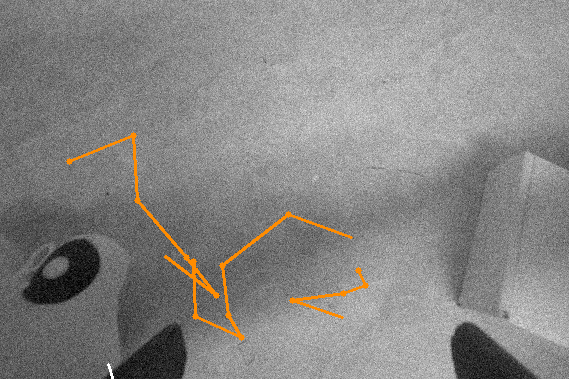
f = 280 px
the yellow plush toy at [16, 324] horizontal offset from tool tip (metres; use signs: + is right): -0.119
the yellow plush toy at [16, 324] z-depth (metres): 0.110
